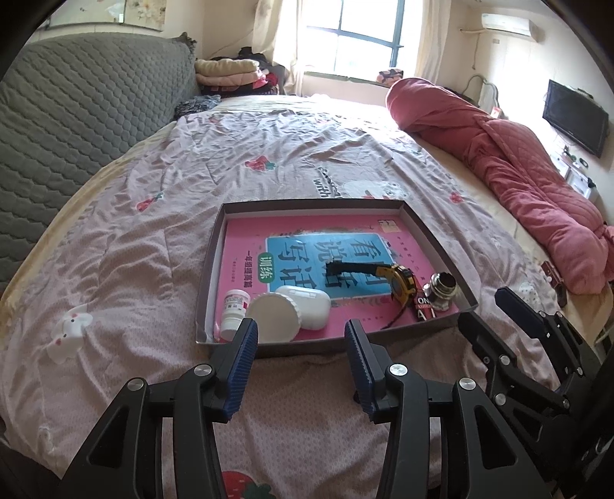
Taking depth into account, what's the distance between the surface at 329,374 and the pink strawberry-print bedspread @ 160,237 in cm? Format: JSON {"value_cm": 29.5}
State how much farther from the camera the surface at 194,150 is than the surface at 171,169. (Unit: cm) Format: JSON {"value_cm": 8.0}
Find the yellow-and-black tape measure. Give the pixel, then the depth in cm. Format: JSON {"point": [400, 280], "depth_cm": 23.6}
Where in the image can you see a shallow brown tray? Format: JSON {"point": [437, 245]}
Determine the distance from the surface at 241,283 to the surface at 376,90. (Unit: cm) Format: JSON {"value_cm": 308.4}
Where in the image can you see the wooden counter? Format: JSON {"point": null}
